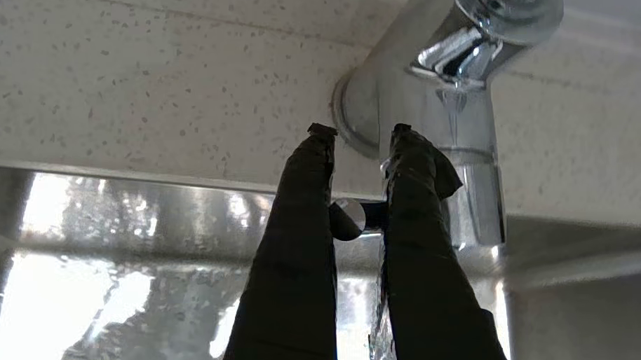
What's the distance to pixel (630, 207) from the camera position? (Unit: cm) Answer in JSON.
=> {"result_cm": 26.5}
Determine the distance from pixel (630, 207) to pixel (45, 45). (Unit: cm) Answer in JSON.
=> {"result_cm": 31.2}
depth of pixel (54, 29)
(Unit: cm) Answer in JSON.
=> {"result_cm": 19.5}
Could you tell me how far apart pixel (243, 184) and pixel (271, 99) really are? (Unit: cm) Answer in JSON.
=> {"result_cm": 4.4}
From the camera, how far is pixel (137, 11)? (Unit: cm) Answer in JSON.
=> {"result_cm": 20.7}
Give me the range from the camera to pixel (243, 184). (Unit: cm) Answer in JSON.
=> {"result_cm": 20.8}
